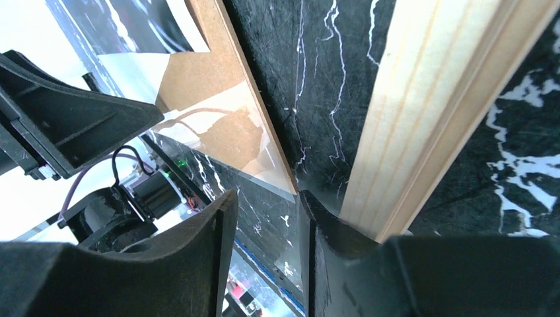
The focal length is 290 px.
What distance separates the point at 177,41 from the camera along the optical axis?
0.485 feet

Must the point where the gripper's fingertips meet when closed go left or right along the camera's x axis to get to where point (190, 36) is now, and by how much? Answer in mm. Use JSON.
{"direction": "left", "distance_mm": 34}

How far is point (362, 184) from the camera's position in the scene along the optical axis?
87 mm

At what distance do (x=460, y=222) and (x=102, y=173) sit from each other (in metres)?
0.742

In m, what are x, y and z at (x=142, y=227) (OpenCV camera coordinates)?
(-0.189, 0.090, 0.389)

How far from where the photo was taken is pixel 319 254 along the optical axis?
0.246 feet

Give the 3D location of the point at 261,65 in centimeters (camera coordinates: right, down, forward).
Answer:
(-0.8, -4.0, 11.9)

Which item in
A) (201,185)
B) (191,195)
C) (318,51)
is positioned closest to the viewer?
(318,51)

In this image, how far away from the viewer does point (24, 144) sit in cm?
20.0

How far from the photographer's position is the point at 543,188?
6.7cm

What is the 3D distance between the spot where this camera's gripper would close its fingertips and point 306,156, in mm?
31

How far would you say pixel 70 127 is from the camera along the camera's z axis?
0.210 metres

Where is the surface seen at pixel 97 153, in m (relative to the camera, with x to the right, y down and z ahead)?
(-0.142, -0.006, 0.221)

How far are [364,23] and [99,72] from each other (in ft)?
1.519

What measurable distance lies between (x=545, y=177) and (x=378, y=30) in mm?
52

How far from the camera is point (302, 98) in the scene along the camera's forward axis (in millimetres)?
113

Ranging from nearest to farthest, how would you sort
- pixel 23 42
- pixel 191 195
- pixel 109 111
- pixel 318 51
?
1. pixel 318 51
2. pixel 109 111
3. pixel 191 195
4. pixel 23 42

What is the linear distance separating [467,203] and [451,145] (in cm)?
2.6

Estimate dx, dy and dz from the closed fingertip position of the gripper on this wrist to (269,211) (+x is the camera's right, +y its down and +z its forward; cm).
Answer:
(-0.1, 2.2, 7.6)

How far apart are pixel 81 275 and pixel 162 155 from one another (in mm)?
437

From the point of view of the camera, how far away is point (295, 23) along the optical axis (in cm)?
9.3

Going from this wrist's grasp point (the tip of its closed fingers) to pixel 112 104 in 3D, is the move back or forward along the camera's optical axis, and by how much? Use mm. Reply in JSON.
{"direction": "forward", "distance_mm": 74}

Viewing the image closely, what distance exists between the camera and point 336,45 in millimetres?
86

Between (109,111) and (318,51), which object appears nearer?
(318,51)

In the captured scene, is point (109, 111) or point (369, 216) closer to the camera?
point (369, 216)

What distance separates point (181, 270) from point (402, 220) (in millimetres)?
68

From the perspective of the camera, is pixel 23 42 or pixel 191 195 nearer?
pixel 191 195
